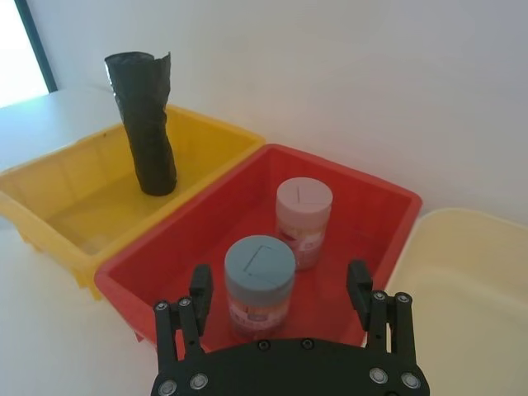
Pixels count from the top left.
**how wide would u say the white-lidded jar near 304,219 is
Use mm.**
44 millimetres.

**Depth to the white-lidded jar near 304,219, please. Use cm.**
27.4 centimetres.

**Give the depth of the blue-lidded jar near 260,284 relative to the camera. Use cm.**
21.1 centimetres.

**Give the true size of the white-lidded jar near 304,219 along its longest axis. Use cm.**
8.5 centimetres.

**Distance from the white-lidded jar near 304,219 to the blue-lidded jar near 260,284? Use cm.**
8.3 centimetres.

